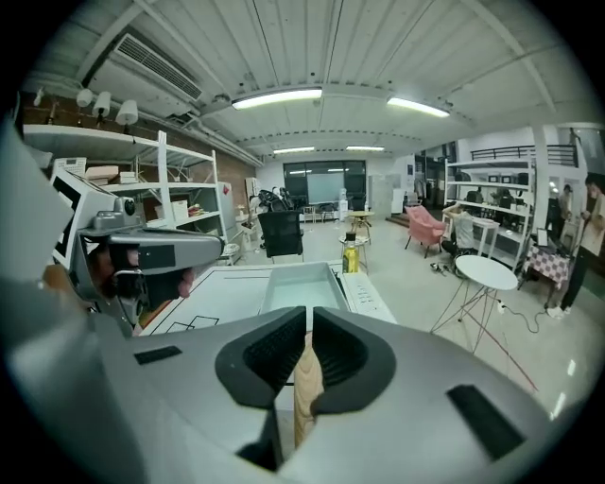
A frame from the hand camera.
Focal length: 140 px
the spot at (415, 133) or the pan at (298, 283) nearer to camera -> That's the pan at (298, 283).
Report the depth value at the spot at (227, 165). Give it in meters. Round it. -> I'd say 3.43 meters.
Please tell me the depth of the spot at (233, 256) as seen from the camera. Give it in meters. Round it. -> It's about 2.58 meters away.
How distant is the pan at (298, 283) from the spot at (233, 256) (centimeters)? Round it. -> Somewhere around 260 centimeters.
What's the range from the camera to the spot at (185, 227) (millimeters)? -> Depth: 2010 millimeters.
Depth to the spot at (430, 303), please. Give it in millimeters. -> 1196 millimeters from the camera.
